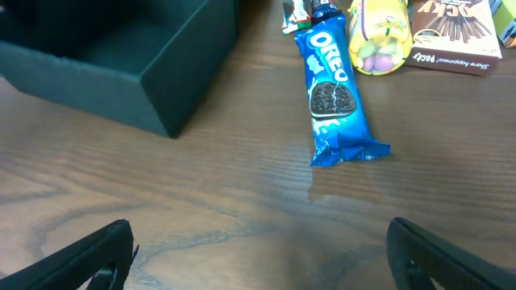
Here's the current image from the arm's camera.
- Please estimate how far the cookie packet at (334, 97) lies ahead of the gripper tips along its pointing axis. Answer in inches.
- Close to 5.3 inches.
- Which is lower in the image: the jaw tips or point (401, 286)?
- Point (401, 286) is lower in the image.
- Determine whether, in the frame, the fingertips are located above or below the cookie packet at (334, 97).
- In the frame, the fingertips are below the cookie packet at (334, 97).
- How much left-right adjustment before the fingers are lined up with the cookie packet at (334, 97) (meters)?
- 0.063 meters right to line up with the cookie packet at (334, 97).
